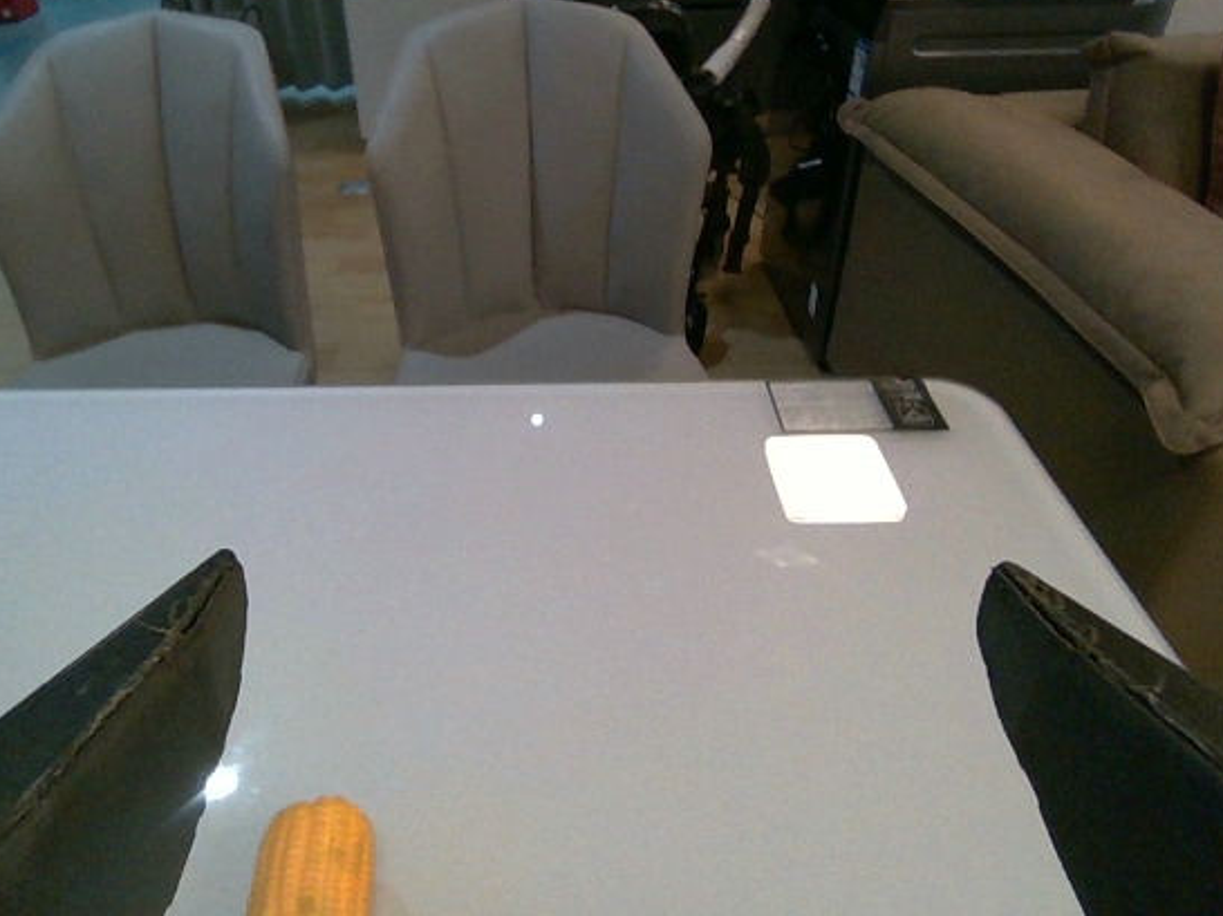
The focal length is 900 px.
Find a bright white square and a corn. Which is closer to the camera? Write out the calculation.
Bright white square: pixel (834, 478), depth ≈ 68.6 cm
Corn: pixel (316, 854), depth ≈ 37.2 cm
Comparison: 37.2 < 68.6
Closer to the camera: corn
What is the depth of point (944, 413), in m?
0.761
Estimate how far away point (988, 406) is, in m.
0.772
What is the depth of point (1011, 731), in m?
0.095
